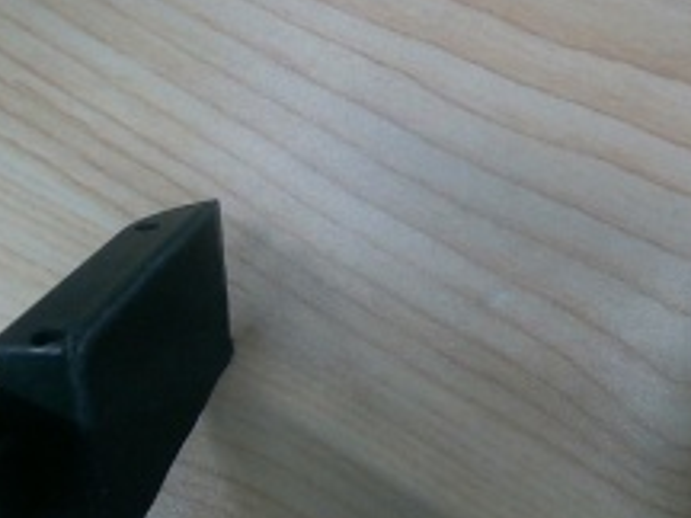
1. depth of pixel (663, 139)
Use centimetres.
11.4 centimetres
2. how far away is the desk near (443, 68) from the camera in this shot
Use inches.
4.9 inches
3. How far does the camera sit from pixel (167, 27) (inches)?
5.4 inches
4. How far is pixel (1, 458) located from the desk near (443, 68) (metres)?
0.093 metres
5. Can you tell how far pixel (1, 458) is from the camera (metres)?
0.066 metres
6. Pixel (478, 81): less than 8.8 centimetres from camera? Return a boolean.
False
